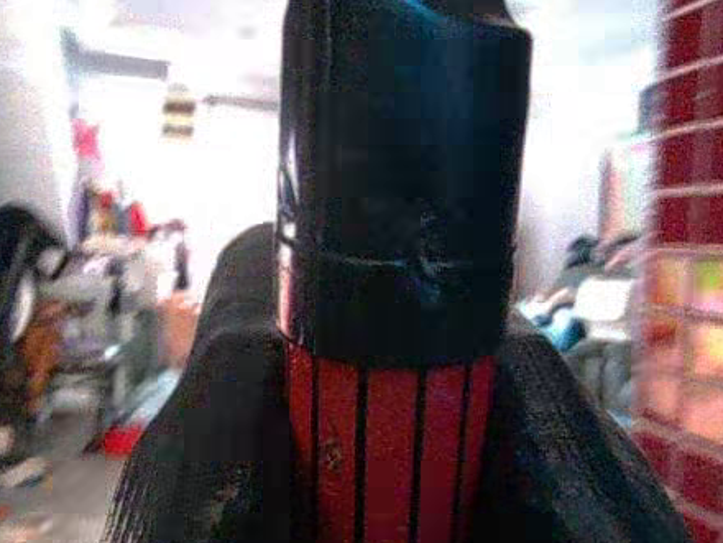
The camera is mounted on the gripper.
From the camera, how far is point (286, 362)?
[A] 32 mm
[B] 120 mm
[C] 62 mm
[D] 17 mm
C
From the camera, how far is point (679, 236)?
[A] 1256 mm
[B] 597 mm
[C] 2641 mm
B
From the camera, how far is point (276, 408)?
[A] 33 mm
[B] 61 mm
B
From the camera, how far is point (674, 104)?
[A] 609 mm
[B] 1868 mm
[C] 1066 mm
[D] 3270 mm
A
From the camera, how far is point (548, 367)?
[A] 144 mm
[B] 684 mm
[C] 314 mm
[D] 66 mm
D
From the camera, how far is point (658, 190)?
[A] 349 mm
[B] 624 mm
B
